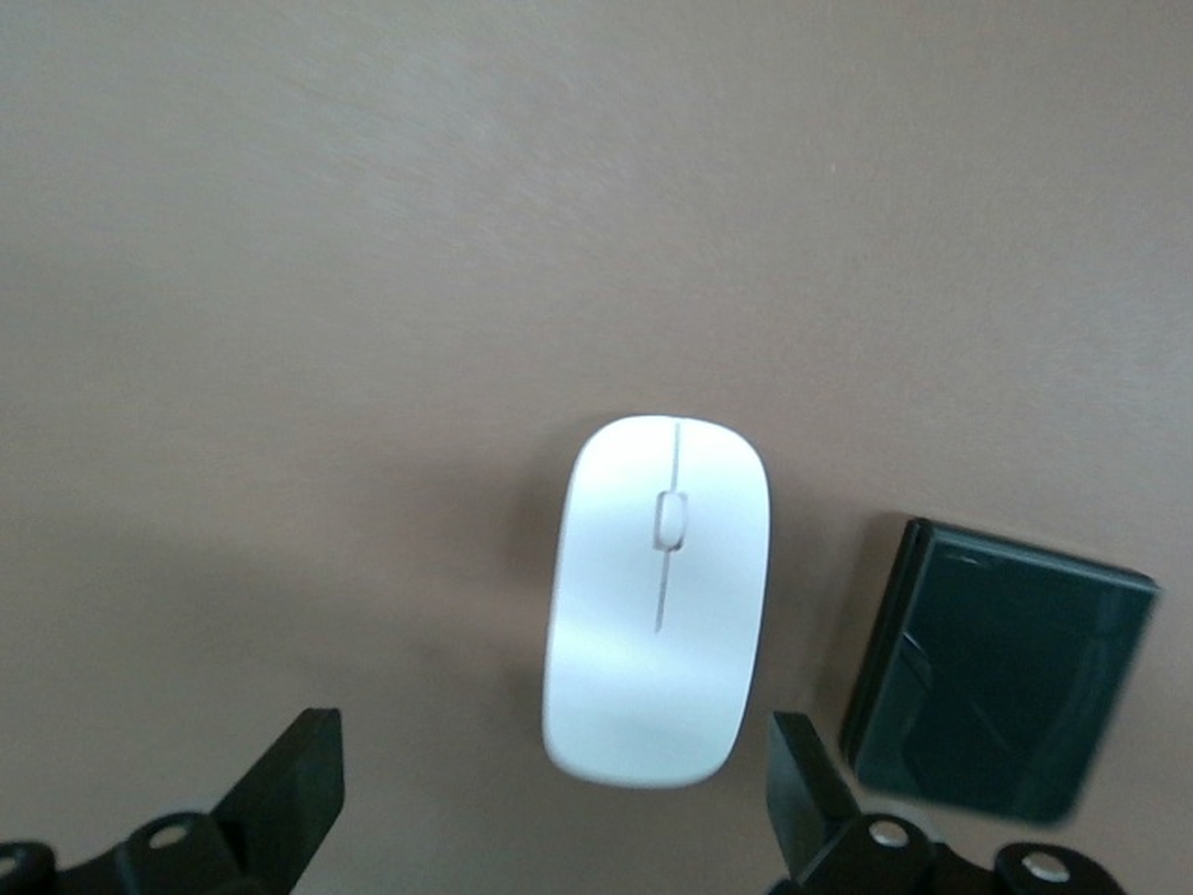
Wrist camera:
| estimated width of the mouse (centimeters) | 6.0 |
| length estimate for the mouse (centimeters) | 11.5 |
| lens-to-mouse distance (centimeters) | 20.5 |
